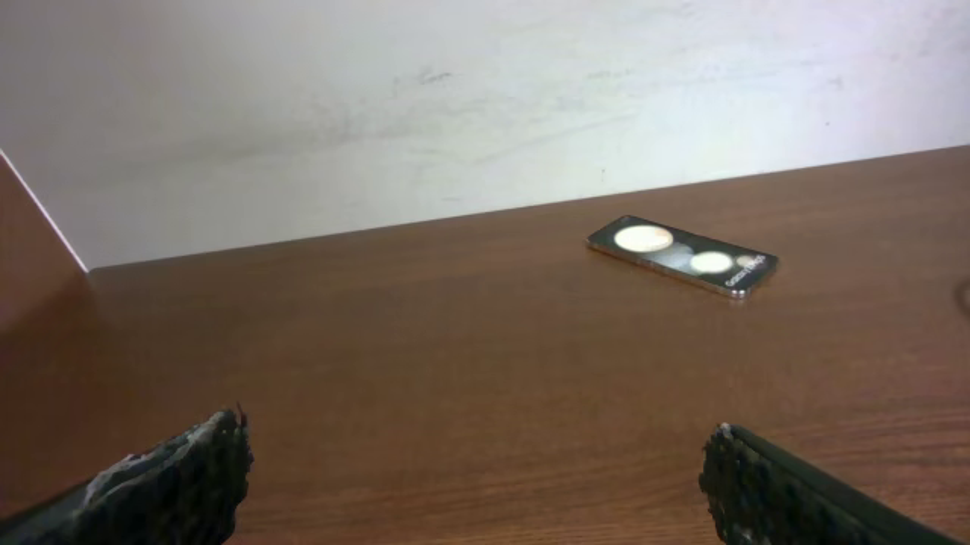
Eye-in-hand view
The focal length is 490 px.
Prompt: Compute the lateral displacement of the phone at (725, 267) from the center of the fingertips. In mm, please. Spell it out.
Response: Right two hundred nine millimetres

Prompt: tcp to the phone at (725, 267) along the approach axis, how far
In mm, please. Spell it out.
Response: Three hundred seventeen millimetres

